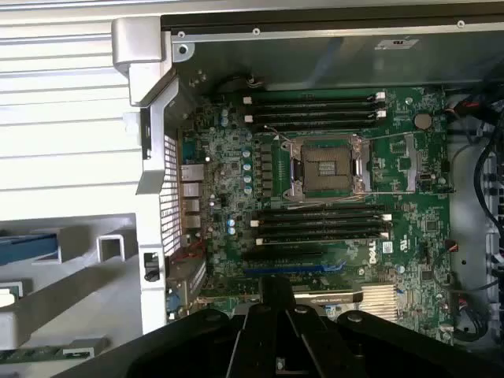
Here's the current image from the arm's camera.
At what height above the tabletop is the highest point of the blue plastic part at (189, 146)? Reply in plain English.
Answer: The top of the blue plastic part at (189, 146) is 1.1 inches above the tabletop.
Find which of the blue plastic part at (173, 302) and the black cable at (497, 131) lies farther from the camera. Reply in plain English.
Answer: Of the blue plastic part at (173, 302) and the black cable at (497, 131), the one sitting further away is the black cable.
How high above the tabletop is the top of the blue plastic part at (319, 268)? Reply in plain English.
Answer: Measured up from the tabletop, the highest point of the blue plastic part at (319, 268) is at 0.8 inches.
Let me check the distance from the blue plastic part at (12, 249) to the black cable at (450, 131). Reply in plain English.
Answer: The distance of the blue plastic part at (12, 249) from the black cable at (450, 131) is about 18.6 inches.
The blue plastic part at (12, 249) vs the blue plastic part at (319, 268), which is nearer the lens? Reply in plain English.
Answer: Of the blue plastic part at (12, 249) and the blue plastic part at (319, 268), the camera is closer to the blue plastic part at (12, 249).
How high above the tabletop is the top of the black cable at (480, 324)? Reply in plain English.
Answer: Measured up from the tabletop, the highest point of the black cable at (480, 324) is at 0.6 inches.
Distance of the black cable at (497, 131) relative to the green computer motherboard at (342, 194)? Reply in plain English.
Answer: The 3D distance between the green computer motherboard at (342, 194) and the black cable at (497, 131) comes to 7.1 inches.
